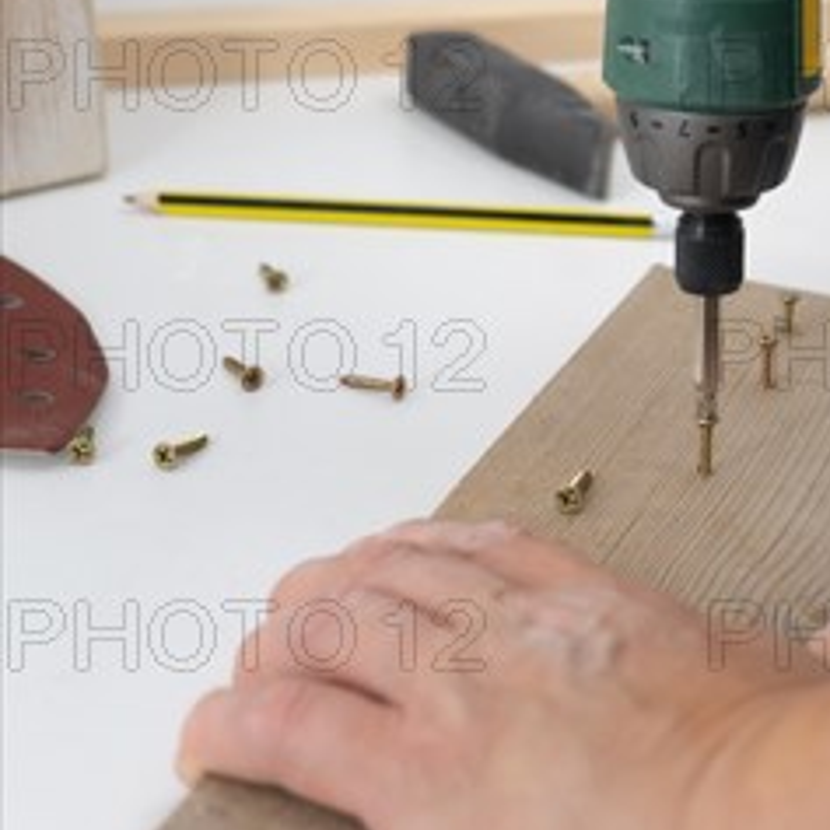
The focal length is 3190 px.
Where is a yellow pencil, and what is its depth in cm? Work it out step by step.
Pixel: (407, 218)
Endpoints: (127, 197), (667, 232)
Size in the image = √((667 − 127)² + (232 − 197)²) = 541 px
Physical size ≈ 16.9 cm
Depth = focal length × physical size ÷ size in the image = 3190 × 16.9 ÷ 541 = 99.7 cm
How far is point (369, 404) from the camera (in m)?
0.897
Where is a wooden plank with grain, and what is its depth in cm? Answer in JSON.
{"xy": [527, 29], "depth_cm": 112.1}
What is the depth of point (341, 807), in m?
0.719
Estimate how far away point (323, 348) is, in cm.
92.3
